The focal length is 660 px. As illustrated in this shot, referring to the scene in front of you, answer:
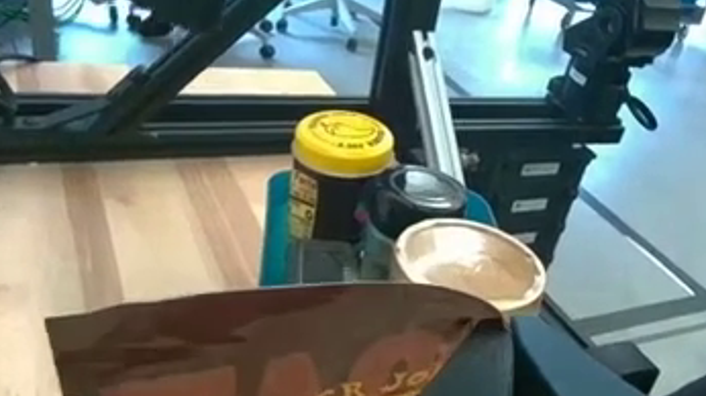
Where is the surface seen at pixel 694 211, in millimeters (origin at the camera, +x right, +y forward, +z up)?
(1340, 2425, -48)

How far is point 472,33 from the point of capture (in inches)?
148.96

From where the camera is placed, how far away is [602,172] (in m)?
2.613

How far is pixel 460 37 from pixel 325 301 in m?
3.727

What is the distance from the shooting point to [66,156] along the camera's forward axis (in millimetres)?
488

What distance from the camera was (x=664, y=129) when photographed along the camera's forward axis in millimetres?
3168

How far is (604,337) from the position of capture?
1.683 m

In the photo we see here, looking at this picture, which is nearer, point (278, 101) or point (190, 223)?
point (190, 223)

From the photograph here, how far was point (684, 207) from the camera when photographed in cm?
244.6

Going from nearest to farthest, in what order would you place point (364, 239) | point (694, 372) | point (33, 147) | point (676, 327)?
point (364, 239) → point (33, 147) → point (694, 372) → point (676, 327)

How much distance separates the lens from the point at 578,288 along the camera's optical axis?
1.861 metres

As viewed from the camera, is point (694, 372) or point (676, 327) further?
point (676, 327)

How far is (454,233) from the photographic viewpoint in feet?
0.861

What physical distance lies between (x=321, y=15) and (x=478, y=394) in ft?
12.553

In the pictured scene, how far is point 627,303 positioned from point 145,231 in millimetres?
1703

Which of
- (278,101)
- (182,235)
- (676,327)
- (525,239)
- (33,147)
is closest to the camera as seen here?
(182,235)

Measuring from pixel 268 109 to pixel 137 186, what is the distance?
14.1 centimetres

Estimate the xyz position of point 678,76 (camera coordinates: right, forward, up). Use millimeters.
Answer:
(2129, 4100, 804)

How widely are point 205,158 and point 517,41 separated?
3524mm

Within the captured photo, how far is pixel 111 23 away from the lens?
3.136m

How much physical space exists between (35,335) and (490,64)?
322.2 cm

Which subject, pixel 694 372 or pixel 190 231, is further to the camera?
pixel 694 372

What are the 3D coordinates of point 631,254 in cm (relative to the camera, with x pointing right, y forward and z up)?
(92.5, 208.2, -18.5)
